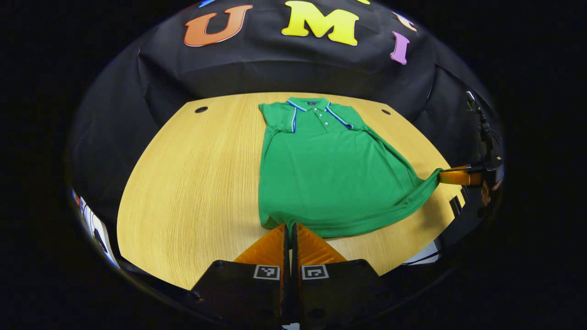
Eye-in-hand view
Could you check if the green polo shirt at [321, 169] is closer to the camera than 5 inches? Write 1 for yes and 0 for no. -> 0
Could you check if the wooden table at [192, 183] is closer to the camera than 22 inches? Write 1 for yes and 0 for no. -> 1
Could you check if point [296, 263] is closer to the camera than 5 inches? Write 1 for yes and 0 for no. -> 1
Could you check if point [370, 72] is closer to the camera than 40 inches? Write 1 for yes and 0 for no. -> 1
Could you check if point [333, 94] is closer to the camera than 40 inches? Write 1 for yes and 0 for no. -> 1
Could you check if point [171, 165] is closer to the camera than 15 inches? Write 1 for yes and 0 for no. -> 1
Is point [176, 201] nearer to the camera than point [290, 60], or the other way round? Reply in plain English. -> Of the two, point [290, 60] and point [176, 201], the one nearest the camera is point [176, 201].
